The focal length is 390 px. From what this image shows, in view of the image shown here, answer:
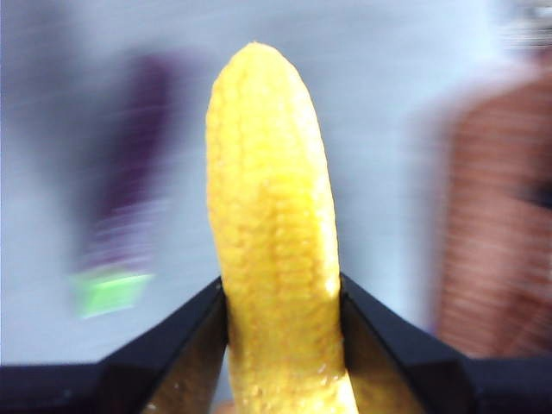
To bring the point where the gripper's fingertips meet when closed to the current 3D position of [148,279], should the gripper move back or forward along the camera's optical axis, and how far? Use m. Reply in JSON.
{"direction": "forward", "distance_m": 0.152}

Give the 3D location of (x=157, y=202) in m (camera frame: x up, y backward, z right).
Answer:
(0.004, -0.288, -0.092)

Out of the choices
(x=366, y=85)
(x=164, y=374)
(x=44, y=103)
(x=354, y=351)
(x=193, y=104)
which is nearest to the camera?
(x=164, y=374)

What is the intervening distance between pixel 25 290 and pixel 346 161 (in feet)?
0.975

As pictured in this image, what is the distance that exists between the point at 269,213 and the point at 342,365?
0.048m

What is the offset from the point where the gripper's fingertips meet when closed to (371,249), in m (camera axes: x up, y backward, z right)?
(-0.022, -0.318, 0.102)

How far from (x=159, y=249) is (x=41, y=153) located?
3.89 inches

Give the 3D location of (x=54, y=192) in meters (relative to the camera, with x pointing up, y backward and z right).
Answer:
(0.009, -0.245, -0.142)

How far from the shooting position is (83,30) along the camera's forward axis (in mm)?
251

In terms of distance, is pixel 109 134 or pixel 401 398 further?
pixel 109 134

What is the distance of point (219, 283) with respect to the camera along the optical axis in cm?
11.3

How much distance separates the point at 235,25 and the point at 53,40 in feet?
0.464

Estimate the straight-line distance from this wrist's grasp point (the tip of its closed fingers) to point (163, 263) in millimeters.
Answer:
183

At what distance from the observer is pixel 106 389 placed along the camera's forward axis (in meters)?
0.070

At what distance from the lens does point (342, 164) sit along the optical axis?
40.7 centimetres

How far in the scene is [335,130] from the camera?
0.397m

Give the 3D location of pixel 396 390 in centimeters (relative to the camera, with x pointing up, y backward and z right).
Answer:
(-3.7, -8.1, 2.3)

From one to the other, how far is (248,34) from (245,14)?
0.017m

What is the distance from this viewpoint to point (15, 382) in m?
0.073

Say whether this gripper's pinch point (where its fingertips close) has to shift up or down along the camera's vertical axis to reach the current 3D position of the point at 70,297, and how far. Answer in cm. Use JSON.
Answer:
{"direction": "down", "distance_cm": 3.1}

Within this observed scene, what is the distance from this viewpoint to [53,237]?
0.245m

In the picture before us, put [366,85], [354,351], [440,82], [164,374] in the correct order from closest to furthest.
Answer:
[164,374] → [354,351] → [366,85] → [440,82]

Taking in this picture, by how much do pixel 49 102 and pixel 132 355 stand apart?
21.8cm

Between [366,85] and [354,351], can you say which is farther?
[366,85]

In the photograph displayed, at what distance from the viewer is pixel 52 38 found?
0.787 feet

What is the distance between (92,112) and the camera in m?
0.258

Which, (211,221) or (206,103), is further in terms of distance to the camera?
(206,103)
